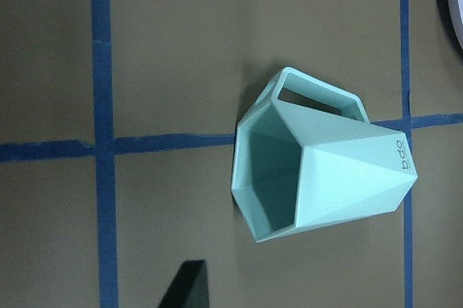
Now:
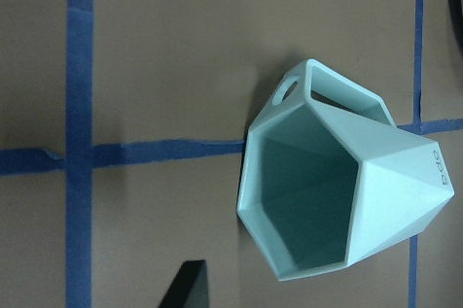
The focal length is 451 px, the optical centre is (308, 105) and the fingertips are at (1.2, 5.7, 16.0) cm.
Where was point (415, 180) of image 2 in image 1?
[369, 164]
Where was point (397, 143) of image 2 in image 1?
[353, 133]
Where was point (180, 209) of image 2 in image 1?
[183, 187]
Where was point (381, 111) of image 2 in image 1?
[357, 108]
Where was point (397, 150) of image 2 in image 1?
[348, 138]
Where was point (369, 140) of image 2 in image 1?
[322, 131]
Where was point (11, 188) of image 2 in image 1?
[57, 168]
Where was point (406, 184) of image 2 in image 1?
[358, 167]
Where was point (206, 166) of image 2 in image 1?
[204, 154]
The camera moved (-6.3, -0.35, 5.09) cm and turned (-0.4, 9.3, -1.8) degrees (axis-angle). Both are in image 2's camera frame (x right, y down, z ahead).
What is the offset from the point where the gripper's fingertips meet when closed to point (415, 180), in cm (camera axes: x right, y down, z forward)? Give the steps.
Same point in image 1: (369, 164)
Lens distortion: small
Corrected for the turn = (369, 164) rotated by (0.4, -9.3, 1.8) degrees = (294, 161)
Parallax in x = 294 - 415 = -121 px
Pixels from centre = 294 - 308 = -14 px
Depth = (focal length * move right - pixels from centre * move ahead) / parallax = (451 * (-6.3) - (-14) * 5.09) / (-121) = (-2841.3 - (-71.26)) / (-121) = -2770.04 / (-121) = 22.9 cm
Right of the camera = (x - centre x) * depth / focal length = (415 - 308) * 22.9 / 451 = 5.4 cm
Down from the camera = (y - centre y) * depth / focal length = (180 - 105) * 22.9 / 451 = 3.8 cm
From the fingertips = (right, down, depth) - fingertips = (5.4, 3.8, 22.9) - (1.2, 5.7, 16.0) = (4.2, -1.9, 6.9) cm
Between the fingers? no
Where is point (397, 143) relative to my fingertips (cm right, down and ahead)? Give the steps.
Same point in image 1: (353, 133)
Lens distortion: small
Corrected for the turn = (353, 133) rotated by (0.4, -9.3, 1.8) degrees = (279, 130)
Parallax in x = 279 - 397 = -118 px
Pixels from centre = 279 - 308 = -29 px
Depth = (focal length * move right - pixels from centre * move ahead) / parallax = (451 * (-6.3) - (-29) * 5.09) / (-118) = (-2841.3 - (-147.61)) / (-118) = -2693.69 / (-118) = 22.8 cm
Right of the camera = (x - centre x) * depth / focal length = (397 - 308) * 22.8 / 451 = 4.5 cm
Down from the camera = (y - centre y) * depth / focal length = (143 - 105) * 22.8 / 451 = 1.9 cm
From the fingertips = (right, down, depth) - fingertips = (4.5, 1.9, 22.8) - (1.2, 5.7, 16.0) = (3.3, -3.8, 6.8) cm
Between the fingers? no
